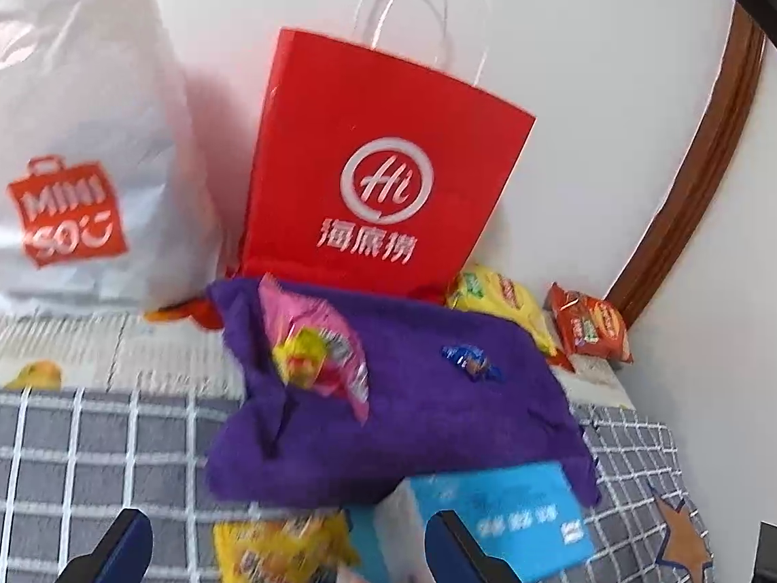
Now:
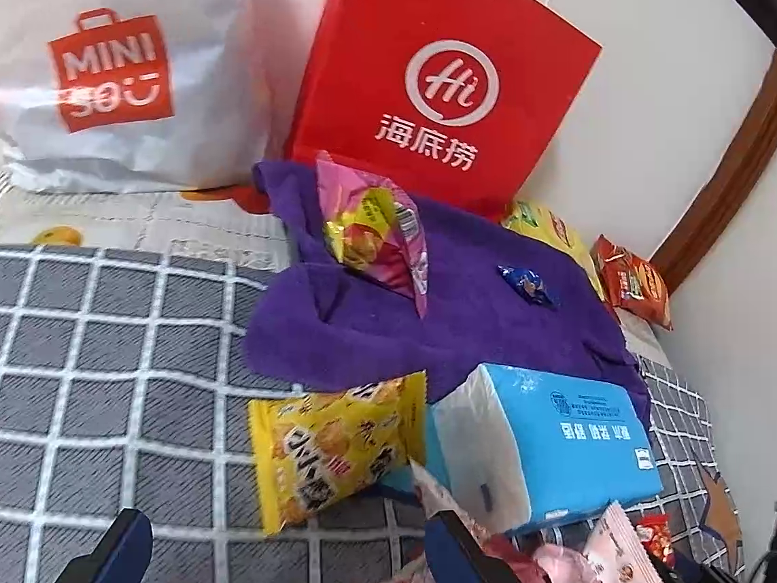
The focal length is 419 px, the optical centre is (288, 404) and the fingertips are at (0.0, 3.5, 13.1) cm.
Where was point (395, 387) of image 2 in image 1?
[320, 524]
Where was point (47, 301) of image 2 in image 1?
[40, 443]
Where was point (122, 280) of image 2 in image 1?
[100, 423]
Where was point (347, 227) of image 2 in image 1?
[288, 355]
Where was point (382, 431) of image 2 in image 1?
[313, 556]
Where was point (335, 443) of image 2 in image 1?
[276, 567]
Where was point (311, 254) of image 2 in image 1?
[257, 388]
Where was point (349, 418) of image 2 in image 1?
[285, 549]
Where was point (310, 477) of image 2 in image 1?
out of view
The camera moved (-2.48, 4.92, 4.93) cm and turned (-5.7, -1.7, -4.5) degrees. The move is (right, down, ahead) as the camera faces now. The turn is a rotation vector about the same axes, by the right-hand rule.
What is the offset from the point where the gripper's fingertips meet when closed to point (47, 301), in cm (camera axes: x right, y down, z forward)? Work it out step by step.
Match in image 1: (40, 443)
Lens distortion: too large to triangulate
Depth: about 21.2 cm
Right of the camera: about -14.1 cm
Down from the camera: about -6.1 cm
From the fingertips = (right, down, depth) - fingertips = (-14.1, -6.1, 21.2) - (0.0, 3.5, 13.1) = (-14.1, -9.6, 8.1) cm
Would the fingertips close on that exact spot? no
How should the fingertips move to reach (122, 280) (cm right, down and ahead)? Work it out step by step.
Match in image 1: (100, 423)
Lens distortion: too large to triangulate
Depth: about 23.1 cm
Right of the camera: about -10.0 cm
Down from the camera: about -7.5 cm
From the fingertips = (right, down, depth) - fingertips = (-10.0, -7.5, 23.1) - (0.0, 3.5, 13.1) = (-10.0, -11.0, 10.0) cm
Would the fingertips close on that exact spot? no
